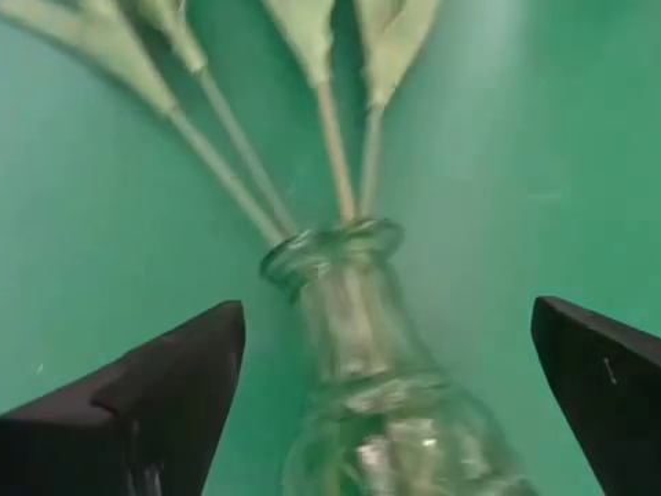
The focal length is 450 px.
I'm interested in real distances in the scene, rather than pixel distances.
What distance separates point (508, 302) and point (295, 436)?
0.098m

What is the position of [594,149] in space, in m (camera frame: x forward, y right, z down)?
(0.203, 0.122, -0.046)

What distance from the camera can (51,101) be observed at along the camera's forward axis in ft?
0.620

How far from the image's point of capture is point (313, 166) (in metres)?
0.188

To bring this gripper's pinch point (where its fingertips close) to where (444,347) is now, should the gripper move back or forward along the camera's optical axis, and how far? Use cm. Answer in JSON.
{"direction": "forward", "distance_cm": 6.4}

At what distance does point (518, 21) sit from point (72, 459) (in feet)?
0.825

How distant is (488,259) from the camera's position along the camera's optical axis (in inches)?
7.25

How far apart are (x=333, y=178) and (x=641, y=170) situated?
14.3cm

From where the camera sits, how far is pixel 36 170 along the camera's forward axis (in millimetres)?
180

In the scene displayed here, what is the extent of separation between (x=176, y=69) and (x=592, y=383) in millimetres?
191

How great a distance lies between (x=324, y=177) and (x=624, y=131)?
14.5cm

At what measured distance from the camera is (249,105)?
0.633 ft

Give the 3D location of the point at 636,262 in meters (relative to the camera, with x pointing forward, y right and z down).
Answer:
(0.189, 0.132, 0.006)

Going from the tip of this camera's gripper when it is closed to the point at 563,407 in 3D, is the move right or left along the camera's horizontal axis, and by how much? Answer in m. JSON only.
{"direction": "right", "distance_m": 0.034}

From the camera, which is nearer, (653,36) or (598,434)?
(598,434)

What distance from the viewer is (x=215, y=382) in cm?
8.5

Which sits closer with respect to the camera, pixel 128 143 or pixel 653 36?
pixel 128 143

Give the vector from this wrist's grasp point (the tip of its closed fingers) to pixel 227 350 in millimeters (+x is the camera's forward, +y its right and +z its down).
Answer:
(-18, -33, 3)

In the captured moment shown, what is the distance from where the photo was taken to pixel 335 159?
188mm

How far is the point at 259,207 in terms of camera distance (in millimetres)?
182

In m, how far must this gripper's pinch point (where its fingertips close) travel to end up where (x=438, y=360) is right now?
0.073

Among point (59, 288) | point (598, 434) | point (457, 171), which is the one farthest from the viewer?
point (457, 171)

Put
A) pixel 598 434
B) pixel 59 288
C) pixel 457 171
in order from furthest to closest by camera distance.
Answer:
pixel 457 171, pixel 59 288, pixel 598 434

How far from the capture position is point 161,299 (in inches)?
6.69

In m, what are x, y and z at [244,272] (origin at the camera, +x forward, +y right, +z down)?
(0.175, -0.033, 0.009)

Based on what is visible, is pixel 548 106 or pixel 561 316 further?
pixel 548 106

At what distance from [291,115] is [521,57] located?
0.117 metres
